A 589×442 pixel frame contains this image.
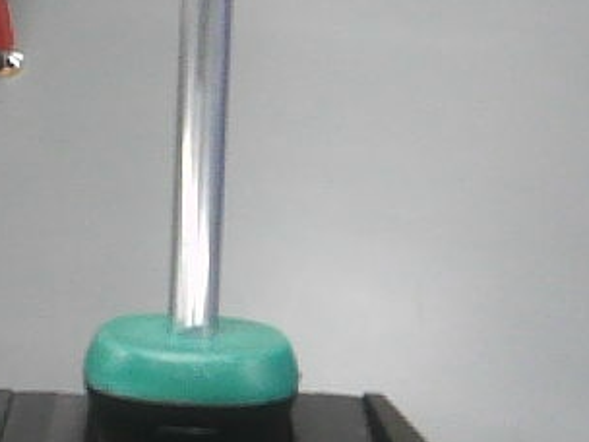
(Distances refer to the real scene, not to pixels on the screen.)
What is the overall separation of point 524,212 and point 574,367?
329 mm

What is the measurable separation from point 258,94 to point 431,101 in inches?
13.38

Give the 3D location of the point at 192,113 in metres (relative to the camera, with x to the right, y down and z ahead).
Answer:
(-0.012, -0.013, 0.112)

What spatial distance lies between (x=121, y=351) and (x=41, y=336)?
1433 mm

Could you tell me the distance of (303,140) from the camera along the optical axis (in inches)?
72.45

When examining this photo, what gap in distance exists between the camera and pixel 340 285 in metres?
1.581

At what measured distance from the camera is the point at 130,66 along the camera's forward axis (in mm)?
1998

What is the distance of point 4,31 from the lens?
1929 mm

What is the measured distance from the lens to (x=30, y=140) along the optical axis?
1.817m

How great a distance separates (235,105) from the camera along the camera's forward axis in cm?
185.0

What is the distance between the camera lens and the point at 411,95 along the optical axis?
1948 mm

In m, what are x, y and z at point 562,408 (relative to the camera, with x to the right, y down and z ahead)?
(0.379, 0.266, 1.433)

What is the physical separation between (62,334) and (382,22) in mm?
1057

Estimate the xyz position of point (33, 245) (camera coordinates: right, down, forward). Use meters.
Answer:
(-0.447, 0.042, 1.620)

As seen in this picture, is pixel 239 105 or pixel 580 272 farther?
pixel 239 105

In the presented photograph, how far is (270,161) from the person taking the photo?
1792mm

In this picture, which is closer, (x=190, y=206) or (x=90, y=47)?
(x=190, y=206)

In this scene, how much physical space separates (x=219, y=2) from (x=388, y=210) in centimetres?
160.9

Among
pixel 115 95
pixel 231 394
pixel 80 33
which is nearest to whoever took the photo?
pixel 231 394

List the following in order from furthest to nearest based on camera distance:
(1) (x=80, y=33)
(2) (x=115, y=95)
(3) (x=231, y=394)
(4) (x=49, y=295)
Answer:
(1) (x=80, y=33) → (2) (x=115, y=95) → (4) (x=49, y=295) → (3) (x=231, y=394)

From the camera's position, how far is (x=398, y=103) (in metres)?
1.931

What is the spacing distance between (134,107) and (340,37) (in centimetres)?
49.0

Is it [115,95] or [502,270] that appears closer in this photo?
[502,270]
